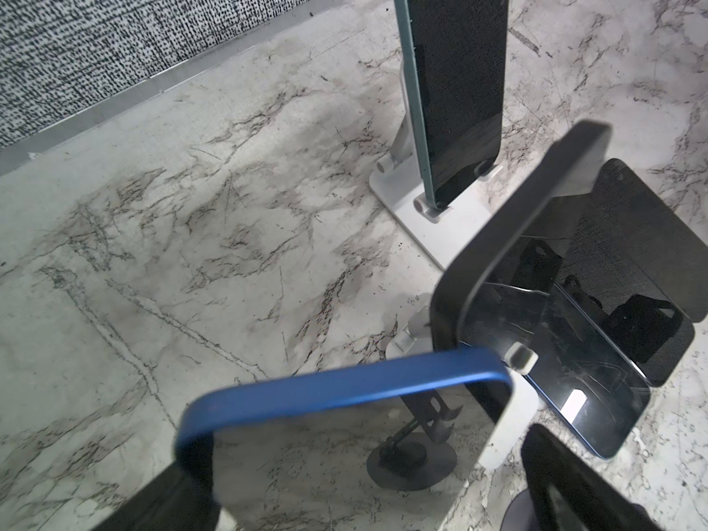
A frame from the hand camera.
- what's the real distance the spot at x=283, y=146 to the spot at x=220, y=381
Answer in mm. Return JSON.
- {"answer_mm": 188}
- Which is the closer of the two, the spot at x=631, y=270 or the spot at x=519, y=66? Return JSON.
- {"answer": "spot at x=631, y=270"}
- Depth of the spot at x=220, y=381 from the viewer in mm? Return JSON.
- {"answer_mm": 217}
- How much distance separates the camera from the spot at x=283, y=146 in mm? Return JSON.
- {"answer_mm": 272}
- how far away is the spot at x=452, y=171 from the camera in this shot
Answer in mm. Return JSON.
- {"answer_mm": 190}
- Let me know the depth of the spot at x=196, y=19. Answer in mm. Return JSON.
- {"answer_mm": 302}
